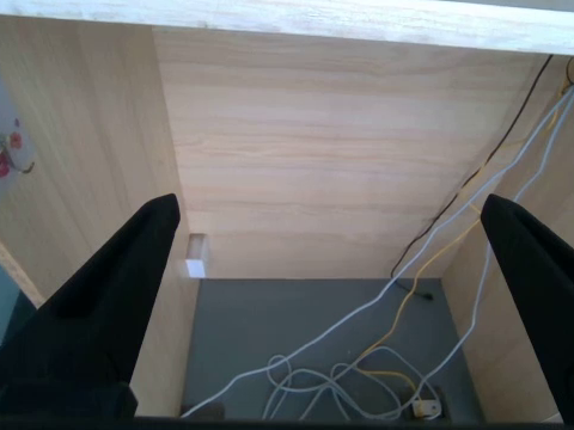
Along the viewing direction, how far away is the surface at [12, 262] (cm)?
31.4
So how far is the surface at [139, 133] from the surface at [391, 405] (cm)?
82.2
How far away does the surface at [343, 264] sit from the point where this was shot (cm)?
108.1
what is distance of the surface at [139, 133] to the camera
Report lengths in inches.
22.2
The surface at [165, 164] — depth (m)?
0.706
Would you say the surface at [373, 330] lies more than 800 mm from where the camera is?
yes
